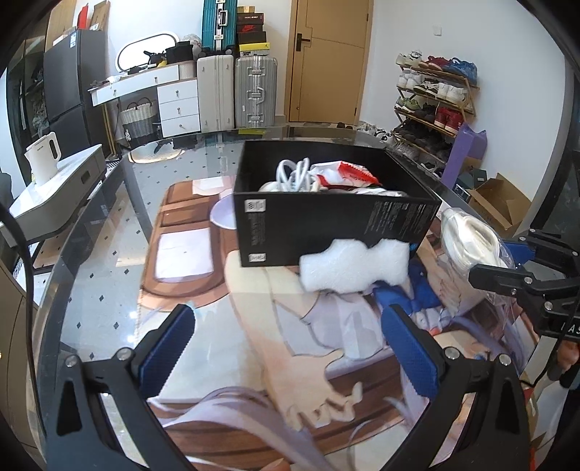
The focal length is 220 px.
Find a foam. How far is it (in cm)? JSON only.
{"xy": [347, 267], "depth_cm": 15.4}
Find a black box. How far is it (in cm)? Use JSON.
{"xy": [281, 228], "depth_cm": 16.4}
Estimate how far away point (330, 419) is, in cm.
10.4
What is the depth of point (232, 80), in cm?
140.3
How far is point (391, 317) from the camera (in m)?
0.097
